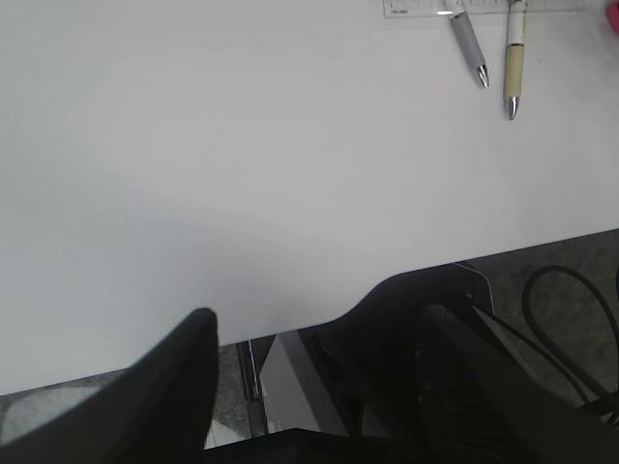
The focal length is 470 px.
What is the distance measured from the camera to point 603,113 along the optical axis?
1.239 ft

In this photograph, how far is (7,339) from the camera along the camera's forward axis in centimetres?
30.3

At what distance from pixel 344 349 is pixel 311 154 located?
458mm

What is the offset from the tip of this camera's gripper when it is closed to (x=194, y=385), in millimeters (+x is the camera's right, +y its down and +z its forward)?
(-26, 3, -22)

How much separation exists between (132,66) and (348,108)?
0.147 metres

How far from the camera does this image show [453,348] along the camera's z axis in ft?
0.312

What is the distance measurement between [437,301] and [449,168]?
493mm

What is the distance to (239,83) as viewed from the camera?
0.324 m

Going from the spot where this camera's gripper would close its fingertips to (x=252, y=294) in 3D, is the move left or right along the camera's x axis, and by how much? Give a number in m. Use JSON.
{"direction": "left", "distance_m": 0.042}

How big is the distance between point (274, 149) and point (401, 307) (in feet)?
1.673

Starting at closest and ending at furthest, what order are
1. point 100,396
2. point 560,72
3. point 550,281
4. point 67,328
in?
point 100,396
point 67,328
point 560,72
point 550,281

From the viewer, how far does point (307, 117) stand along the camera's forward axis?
0.333 metres

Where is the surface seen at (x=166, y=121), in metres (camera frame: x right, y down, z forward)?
(-0.095, -0.063, 0.317)

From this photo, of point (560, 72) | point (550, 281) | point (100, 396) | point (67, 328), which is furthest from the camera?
point (550, 281)

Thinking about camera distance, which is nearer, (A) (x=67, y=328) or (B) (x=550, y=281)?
(A) (x=67, y=328)

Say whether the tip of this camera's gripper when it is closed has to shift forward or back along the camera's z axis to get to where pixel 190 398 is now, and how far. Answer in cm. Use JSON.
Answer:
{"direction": "back", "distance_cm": 2.4}

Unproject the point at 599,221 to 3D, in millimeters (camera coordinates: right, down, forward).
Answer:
(230, 4, 382)

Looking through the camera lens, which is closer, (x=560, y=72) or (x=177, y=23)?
(x=177, y=23)

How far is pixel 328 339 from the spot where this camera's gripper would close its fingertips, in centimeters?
66.2

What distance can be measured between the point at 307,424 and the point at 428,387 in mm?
707

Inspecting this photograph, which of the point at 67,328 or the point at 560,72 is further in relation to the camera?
the point at 560,72

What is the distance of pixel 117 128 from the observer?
0.311 metres

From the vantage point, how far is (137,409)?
7.5 cm

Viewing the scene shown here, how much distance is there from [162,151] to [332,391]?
1.702 ft

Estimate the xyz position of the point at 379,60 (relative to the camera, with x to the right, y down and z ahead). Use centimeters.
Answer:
(5.0, -11.2, 34.2)

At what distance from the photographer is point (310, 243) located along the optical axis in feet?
1.108

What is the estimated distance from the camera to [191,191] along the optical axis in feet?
1.053
